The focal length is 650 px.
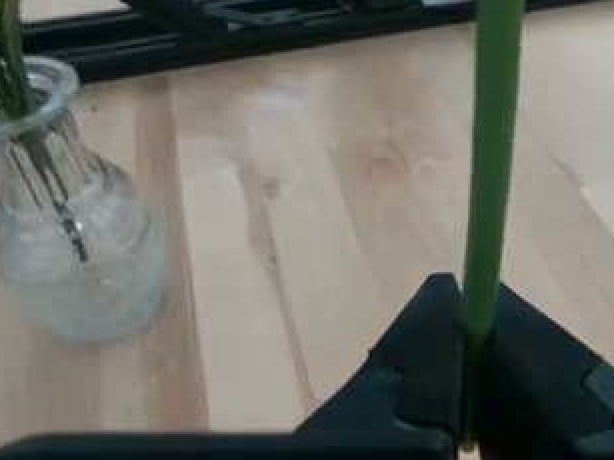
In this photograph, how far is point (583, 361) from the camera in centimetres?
7.1

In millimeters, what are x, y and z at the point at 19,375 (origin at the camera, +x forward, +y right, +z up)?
(335, -134, -68)

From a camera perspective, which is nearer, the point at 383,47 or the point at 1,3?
the point at 1,3

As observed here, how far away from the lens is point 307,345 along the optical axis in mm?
327

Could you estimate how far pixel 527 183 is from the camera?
0.389 metres

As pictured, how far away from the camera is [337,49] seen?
512 millimetres

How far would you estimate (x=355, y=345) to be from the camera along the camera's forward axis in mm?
324

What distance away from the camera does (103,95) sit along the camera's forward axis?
0.492 meters

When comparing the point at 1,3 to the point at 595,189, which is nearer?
the point at 1,3

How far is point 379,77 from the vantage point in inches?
18.83

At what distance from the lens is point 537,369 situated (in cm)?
7.0

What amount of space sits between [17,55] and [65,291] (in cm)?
11.6

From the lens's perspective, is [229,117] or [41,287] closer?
[41,287]

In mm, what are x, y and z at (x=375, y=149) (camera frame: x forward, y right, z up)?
(423, 46, 53)

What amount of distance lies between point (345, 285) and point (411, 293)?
0.035 m

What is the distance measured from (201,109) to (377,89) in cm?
12.6

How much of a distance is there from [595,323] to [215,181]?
9.40 inches
